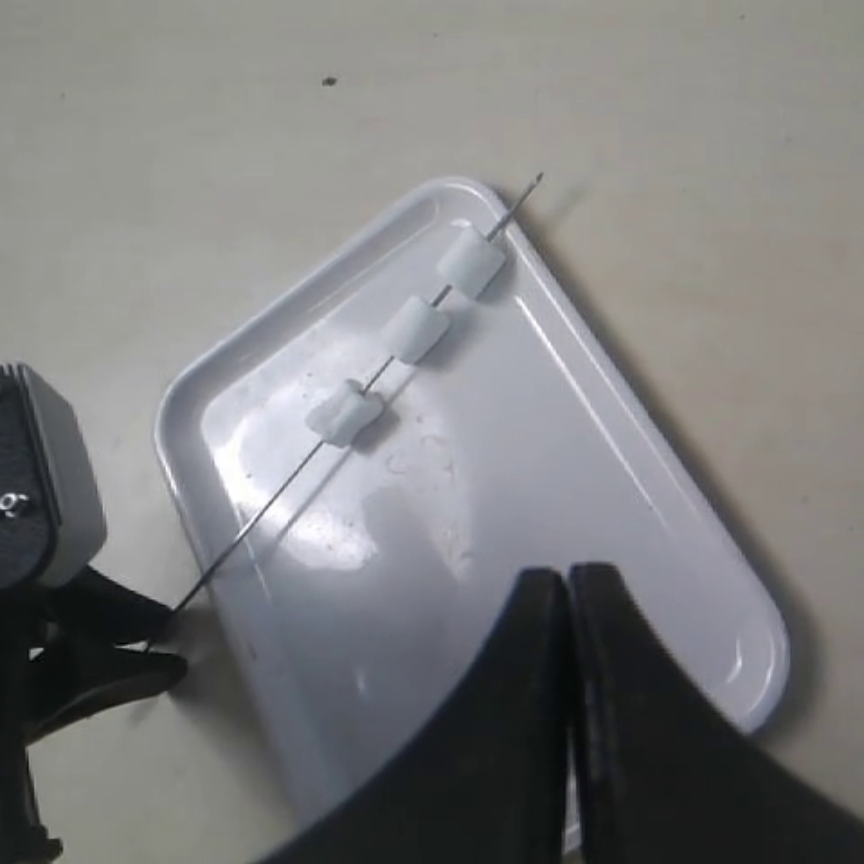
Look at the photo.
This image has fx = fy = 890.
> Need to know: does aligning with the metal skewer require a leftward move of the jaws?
Yes.
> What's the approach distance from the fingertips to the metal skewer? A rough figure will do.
Roughly 0.27 m.
